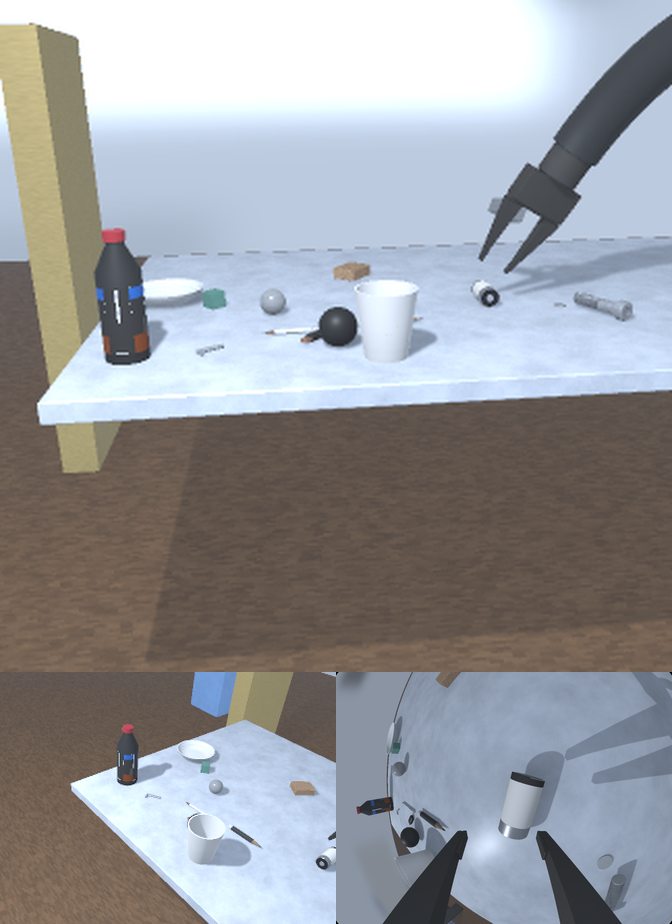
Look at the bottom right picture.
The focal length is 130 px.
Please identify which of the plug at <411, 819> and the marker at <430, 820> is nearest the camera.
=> The marker
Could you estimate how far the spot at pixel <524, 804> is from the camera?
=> 11.2 cm
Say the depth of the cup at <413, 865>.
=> 21.6 cm
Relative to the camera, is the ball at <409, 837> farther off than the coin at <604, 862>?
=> Yes
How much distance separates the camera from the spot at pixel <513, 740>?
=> 13.9 cm
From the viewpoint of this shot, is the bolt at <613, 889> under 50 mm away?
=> No
